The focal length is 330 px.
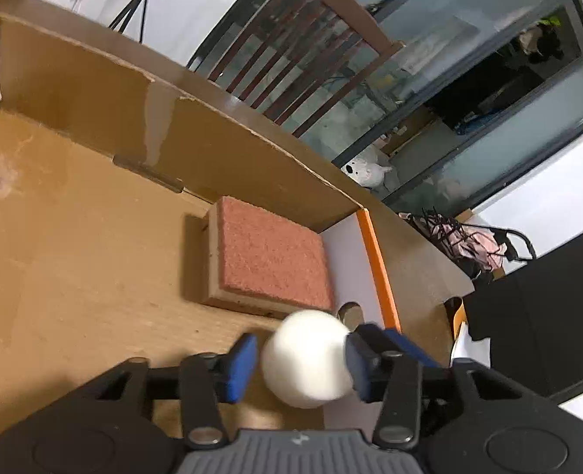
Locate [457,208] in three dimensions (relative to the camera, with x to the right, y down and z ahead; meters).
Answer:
(1.380, -0.256, 2.468)

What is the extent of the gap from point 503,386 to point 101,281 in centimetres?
18.6

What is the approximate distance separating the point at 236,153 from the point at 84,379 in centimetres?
16.7

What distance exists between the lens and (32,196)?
0.477ft

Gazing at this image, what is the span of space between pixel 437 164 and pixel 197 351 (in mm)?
2419

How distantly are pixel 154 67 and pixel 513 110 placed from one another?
2310 millimetres

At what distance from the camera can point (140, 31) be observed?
1.233m

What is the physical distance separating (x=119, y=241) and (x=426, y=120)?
10.451 ft

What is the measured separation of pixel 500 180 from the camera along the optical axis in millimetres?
2209

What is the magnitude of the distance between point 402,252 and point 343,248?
0.250 metres

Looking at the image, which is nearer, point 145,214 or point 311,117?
point 145,214

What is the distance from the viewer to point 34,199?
14.6cm

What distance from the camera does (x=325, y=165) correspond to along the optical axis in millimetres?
445

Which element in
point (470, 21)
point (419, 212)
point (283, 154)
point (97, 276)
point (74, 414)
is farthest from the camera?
point (419, 212)

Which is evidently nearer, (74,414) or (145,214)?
(74,414)

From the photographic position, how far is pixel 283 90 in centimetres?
104.6

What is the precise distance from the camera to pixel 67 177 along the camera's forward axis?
0.169 m

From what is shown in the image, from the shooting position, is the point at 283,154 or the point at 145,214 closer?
the point at 145,214

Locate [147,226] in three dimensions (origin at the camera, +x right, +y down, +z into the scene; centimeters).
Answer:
(-9.3, -0.8, 19.5)

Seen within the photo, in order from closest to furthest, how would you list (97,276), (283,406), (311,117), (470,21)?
1. (97,276)
2. (283,406)
3. (311,117)
4. (470,21)

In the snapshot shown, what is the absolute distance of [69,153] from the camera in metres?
0.176

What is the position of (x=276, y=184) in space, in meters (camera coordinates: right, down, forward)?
(-0.011, -0.039, 0.239)

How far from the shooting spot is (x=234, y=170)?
0.736 ft
